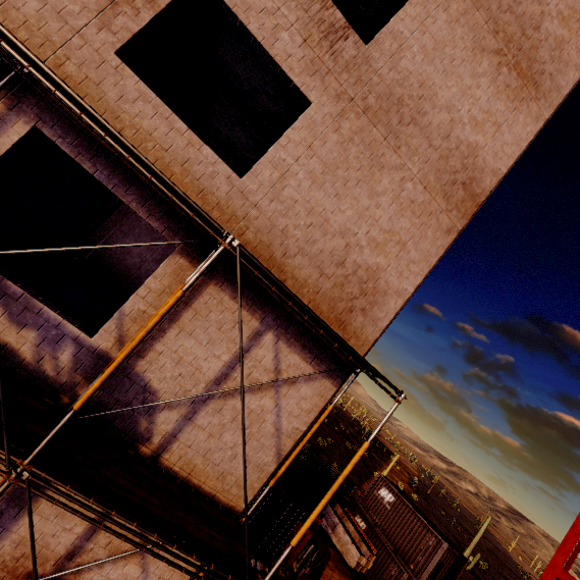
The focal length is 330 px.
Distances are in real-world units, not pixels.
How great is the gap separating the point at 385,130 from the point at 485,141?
111 inches

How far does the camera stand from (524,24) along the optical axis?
8.08 meters

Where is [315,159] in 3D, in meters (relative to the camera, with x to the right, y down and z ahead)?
(0.53, -2.71, 6.76)

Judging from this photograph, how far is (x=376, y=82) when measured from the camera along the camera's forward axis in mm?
7027

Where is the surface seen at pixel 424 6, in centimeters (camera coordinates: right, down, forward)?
(300, -632, 723)

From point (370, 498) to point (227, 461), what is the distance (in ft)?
65.8

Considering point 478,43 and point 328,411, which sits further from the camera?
point 478,43

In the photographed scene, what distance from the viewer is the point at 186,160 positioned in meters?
6.02

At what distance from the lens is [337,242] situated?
705cm

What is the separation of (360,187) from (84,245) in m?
14.7

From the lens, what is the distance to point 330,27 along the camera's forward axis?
663cm

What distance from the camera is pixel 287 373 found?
22.8 ft

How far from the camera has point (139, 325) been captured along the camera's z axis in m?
6.01

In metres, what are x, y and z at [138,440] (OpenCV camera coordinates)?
(-2.86, 2.84, 6.16)

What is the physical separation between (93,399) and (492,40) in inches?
464

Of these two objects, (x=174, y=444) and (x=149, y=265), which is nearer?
(x=174, y=444)

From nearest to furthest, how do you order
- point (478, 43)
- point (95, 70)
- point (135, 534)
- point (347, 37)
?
point (135, 534) → point (95, 70) → point (347, 37) → point (478, 43)

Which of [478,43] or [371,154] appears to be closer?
[371,154]

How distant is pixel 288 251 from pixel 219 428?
12.7 ft

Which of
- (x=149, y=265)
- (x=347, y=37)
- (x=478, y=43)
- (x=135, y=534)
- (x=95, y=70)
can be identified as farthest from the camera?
(x=149, y=265)

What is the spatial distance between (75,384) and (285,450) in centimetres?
430

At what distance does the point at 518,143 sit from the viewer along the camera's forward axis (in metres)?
8.31

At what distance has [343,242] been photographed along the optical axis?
7.09 m
